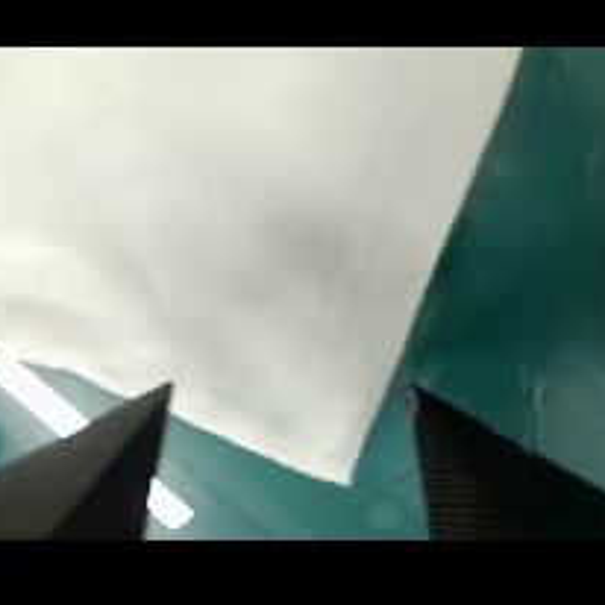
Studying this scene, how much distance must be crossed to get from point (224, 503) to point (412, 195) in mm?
95

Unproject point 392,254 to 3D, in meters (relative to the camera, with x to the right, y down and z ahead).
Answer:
(0.019, -0.010, 0.146)

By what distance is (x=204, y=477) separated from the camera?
18.2cm

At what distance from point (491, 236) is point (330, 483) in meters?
0.07

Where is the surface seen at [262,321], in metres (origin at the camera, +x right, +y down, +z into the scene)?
(-0.009, 0.004, 0.160)

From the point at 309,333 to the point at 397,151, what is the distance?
0.04 metres

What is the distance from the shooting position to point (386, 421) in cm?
16.3

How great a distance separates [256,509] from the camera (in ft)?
0.59

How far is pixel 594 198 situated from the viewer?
0.13 m

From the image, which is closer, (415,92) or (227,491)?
(415,92)

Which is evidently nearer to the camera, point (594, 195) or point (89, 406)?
point (594, 195)

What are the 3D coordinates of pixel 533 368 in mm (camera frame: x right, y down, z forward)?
(48, 14, 149)

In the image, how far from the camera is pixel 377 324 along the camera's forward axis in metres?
0.15

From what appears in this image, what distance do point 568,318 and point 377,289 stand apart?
0.127ft

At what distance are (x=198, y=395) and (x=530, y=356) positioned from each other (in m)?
0.08

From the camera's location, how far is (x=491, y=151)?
0.13 m

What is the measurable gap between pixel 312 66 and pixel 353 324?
0.06 metres

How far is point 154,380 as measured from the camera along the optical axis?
0.570 feet

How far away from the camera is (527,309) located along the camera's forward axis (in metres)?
0.14

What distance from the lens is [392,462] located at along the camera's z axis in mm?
167
